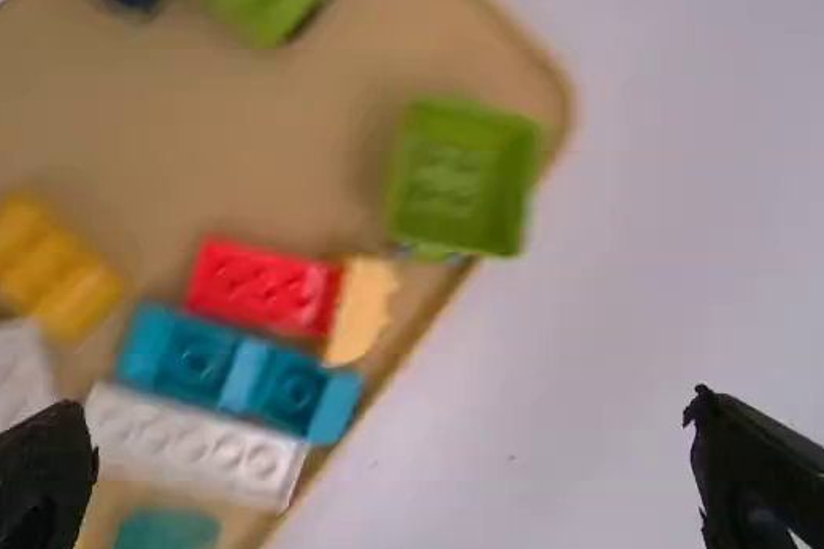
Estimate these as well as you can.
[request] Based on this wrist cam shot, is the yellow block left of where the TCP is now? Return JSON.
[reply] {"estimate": true}
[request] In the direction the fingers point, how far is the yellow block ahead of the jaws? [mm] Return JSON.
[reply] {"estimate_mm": 143}
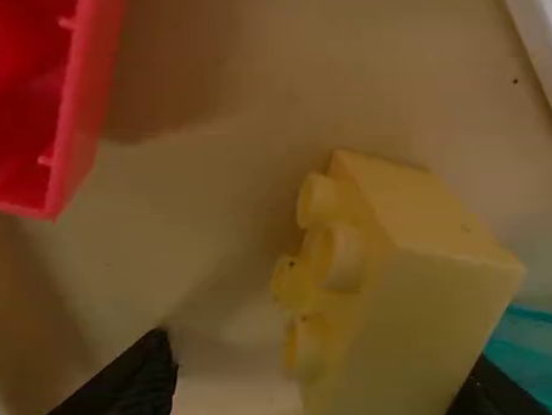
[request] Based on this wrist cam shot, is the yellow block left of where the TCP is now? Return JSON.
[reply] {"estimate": false}
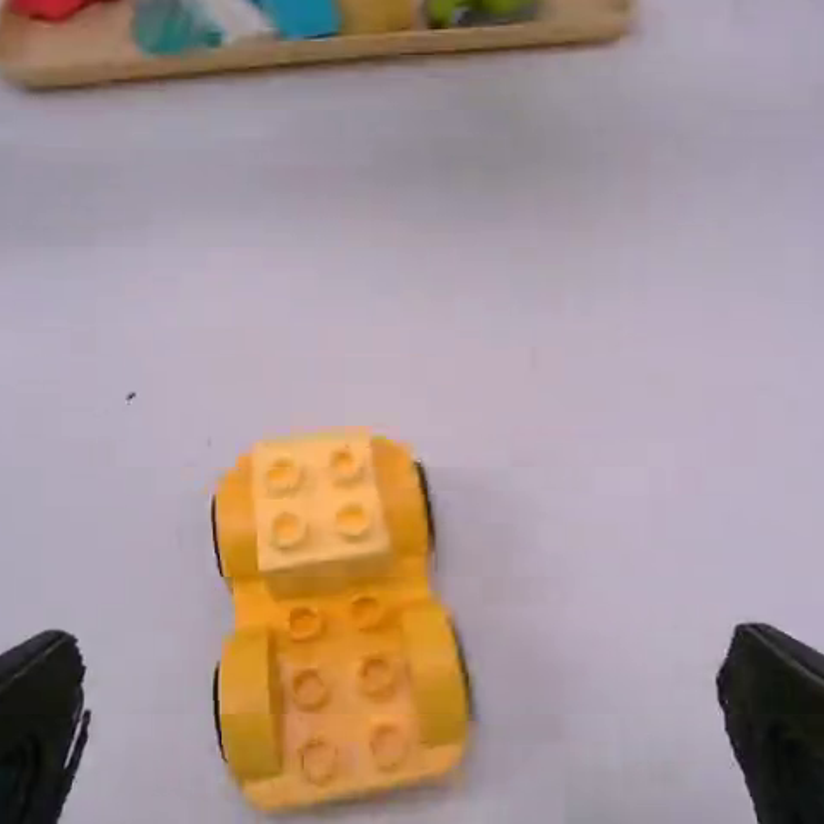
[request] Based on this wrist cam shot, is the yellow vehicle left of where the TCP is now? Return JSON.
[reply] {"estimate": true}
